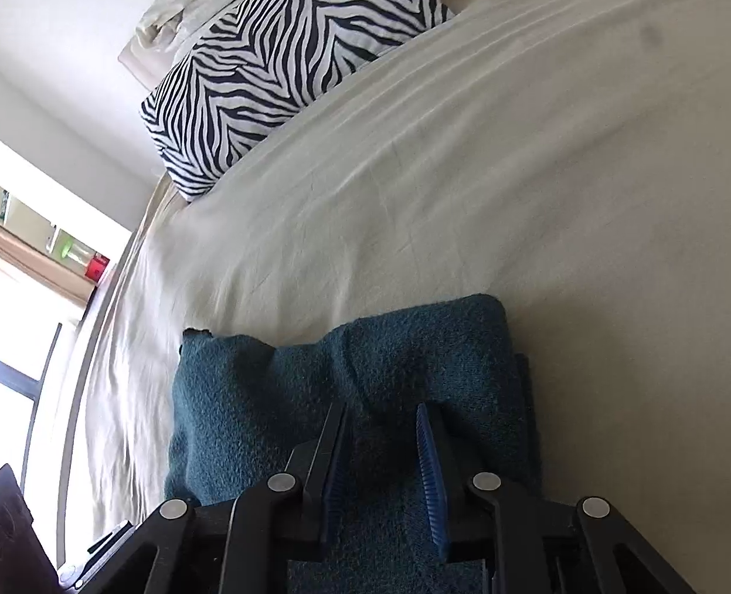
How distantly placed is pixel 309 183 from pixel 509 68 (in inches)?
8.12

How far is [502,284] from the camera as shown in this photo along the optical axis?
156 millimetres

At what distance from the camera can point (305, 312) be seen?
0.237m

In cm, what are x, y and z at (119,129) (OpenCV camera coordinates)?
(-138.0, -95.3, 152.3)

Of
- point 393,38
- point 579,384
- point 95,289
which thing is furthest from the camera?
point 95,289

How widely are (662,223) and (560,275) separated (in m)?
0.056

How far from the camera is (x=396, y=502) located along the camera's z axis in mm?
113

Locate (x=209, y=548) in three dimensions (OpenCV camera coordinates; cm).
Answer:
(-3.5, 5.4, 6.0)

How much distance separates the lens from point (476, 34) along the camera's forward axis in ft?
0.970

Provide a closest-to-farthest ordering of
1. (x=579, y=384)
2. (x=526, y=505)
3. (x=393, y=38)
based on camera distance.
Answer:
(x=526, y=505) → (x=579, y=384) → (x=393, y=38)

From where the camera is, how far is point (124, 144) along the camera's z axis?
160.5 cm

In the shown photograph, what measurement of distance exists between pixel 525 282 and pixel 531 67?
7.51 inches

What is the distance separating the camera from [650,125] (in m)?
0.136

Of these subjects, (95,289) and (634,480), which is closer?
(634,480)

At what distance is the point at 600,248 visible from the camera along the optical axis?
132 millimetres

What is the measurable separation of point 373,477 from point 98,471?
0.535 metres

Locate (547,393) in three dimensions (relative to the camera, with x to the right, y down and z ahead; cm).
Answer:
(6.8, 3.6, 12.1)

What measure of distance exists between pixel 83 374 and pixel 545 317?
1674 millimetres

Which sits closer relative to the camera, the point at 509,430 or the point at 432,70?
the point at 509,430

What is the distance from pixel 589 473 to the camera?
0.097 metres

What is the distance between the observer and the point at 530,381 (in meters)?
0.123

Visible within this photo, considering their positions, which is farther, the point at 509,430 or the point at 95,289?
the point at 95,289

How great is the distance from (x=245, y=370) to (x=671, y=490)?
19.1 centimetres
